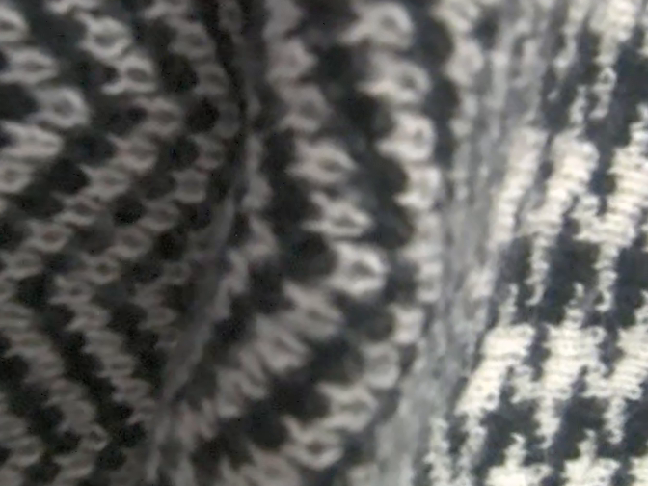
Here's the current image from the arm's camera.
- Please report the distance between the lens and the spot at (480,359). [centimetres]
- That's 10.9cm.
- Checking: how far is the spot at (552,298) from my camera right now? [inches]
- Looks like 4.4in.
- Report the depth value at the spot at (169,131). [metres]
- I'd estimate 0.078m.
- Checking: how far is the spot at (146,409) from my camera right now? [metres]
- It's about 0.089m away.
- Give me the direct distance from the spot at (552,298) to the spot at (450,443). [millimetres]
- I get 28mm.
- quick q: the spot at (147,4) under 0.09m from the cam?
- yes
